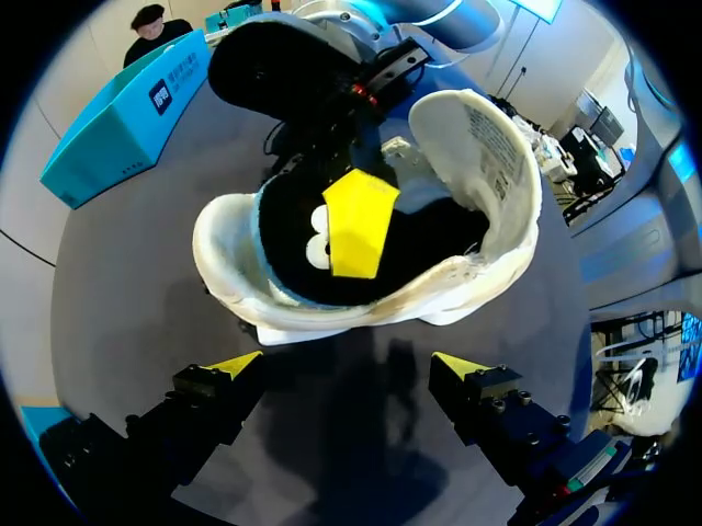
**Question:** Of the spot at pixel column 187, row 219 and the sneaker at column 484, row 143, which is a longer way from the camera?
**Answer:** In this photo, of the spot at pixel column 187, row 219 and the sneaker at column 484, row 143, the more distant one is the spot at pixel column 187, row 219.

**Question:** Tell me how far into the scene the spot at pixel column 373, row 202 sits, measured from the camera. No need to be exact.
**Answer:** The spot at pixel column 373, row 202 is at a depth of 8 cm.

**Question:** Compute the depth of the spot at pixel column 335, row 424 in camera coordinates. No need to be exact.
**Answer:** In camera coordinates, the spot at pixel column 335, row 424 has a depth of 16 cm.

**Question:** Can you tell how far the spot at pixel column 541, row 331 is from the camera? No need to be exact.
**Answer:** The camera is separated from the spot at pixel column 541, row 331 by 20 cm.

